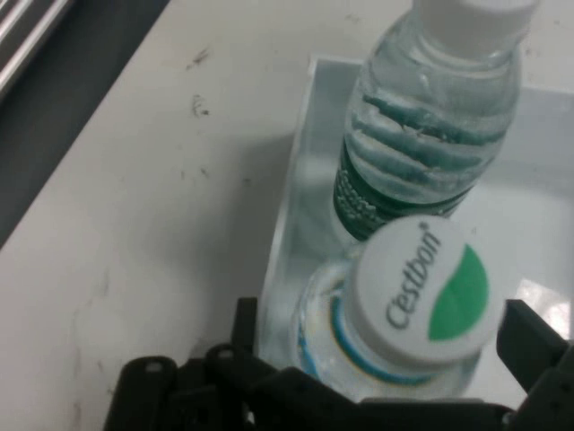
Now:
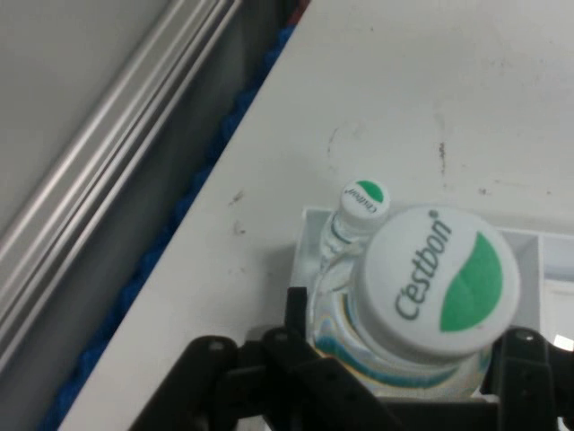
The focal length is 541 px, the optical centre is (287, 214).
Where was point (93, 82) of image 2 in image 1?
out of view
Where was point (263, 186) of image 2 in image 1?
[241, 43]
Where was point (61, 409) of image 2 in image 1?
out of view
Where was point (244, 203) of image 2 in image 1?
[210, 68]
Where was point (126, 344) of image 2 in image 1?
[8, 284]
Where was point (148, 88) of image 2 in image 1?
out of view
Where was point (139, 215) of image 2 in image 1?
[65, 101]
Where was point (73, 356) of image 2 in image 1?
out of view
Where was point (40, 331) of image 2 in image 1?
out of view
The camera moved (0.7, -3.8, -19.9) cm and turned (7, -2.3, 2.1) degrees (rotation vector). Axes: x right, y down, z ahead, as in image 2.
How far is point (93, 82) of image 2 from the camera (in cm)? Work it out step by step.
Match in image 1: out of view, so can't triangulate
Estimated depth ≈ 66.8 cm
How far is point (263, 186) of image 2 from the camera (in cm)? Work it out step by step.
Match in image 1: (241, 43)
Lens distortion: small
With the camera's turn undone = (241, 43) rotated by (-7, 2.3, -2.1) degrees = (259, 115)
Parallax in y = 115 - 186 = -71 px
Pixels from centre = 115 - 214 = -99 px
Depth = (focal length * move down - pixels from centre * move ahead) / parallax = (541 * (-3.8) - (-99) * (-19.9)) / (-71) = (-2055.8 - 1970.1) / (-71) = -4025.9 / (-71) = 56.7 cm
